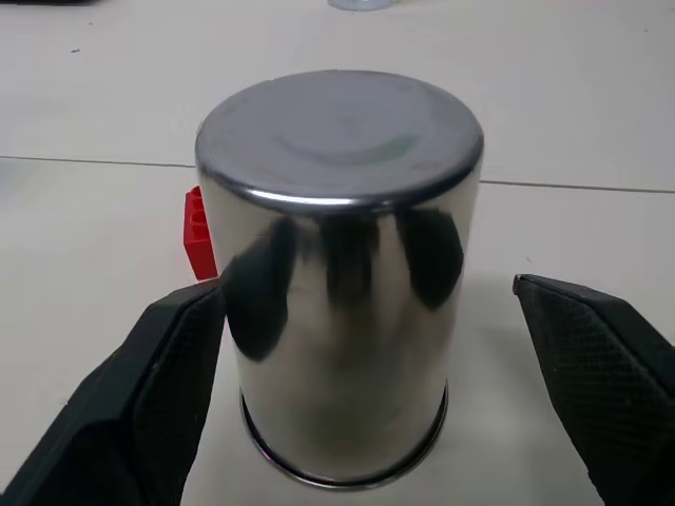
Prompt: From where this photo was taken, how far away is the spot at [310, 167], in mm? Roughly is fine. Format: JSON
Response: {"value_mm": 65}

Prompt: Need to know the nearer one: the spot at [162, 386] or the spot at [280, 482]. Format: JSON
Response: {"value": "spot at [162, 386]"}

Prompt: What's the camera's distance to the spot at [334, 455], in mm? Roughly is fine. Format: JSON
Response: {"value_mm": 97}

Prompt: How far is the spot at [362, 439] from me, looking through this camera, in mm? Roughly is fine. Format: JSON
Response: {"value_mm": 93}

Prompt: Give the depth of the spot at [300, 318] relative to the camera. I need it in mm. Roughly is fine. Format: JSON
Response: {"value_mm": 74}

Prompt: I want to know how far the spot at [558, 372] is from the camera. I need it in mm. Roughly is fine. Format: JSON
Response: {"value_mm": 82}

